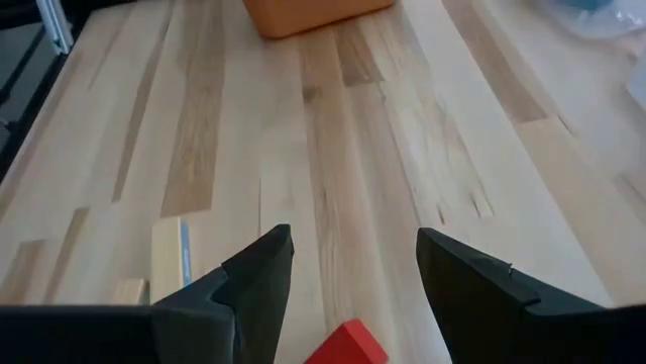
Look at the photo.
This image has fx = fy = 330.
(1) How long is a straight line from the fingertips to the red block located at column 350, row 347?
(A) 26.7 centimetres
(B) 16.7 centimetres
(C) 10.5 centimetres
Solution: (C)
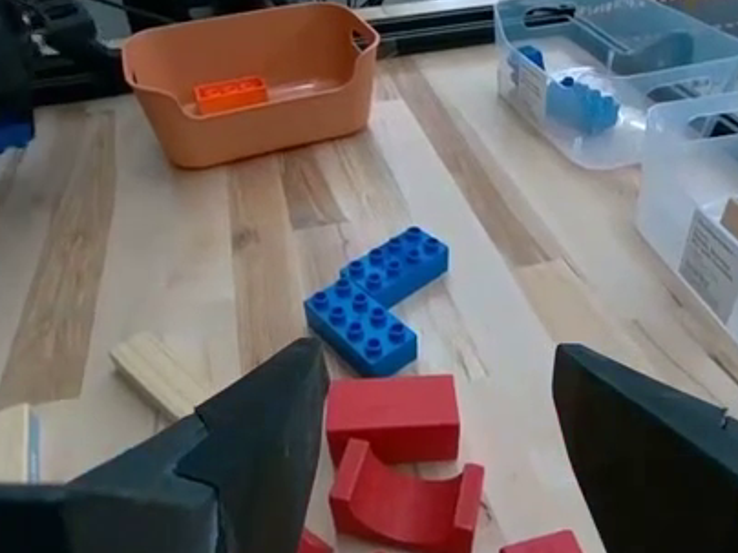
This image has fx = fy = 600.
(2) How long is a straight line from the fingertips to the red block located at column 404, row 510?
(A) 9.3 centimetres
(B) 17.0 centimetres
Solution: (B)
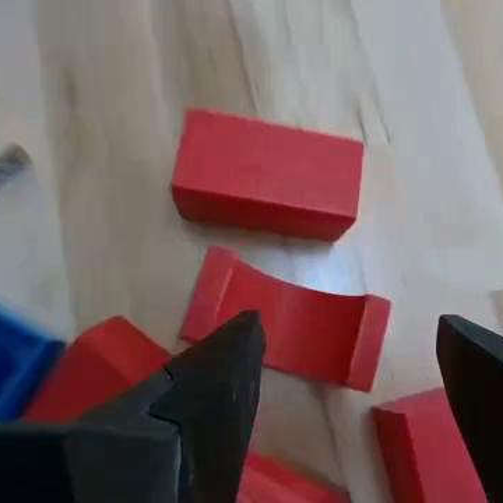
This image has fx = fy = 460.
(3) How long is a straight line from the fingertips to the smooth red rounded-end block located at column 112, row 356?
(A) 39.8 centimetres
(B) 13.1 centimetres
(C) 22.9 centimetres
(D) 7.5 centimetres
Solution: (D)
